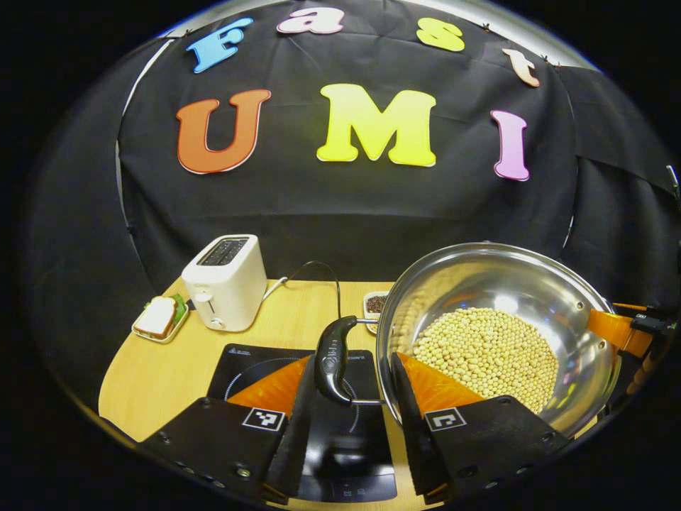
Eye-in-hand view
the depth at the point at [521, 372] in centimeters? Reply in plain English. Somewhere near 13.6 cm.
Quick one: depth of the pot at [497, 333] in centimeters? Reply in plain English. Roughly 17.9 cm from the viewpoint.
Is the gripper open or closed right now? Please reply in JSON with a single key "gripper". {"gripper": "open"}
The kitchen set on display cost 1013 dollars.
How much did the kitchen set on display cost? 1013 dollars
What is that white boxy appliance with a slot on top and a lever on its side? A toaster
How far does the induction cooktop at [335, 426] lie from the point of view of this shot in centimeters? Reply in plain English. 22.0 cm.
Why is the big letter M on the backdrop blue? The big letter M is actually yellow, not blue.
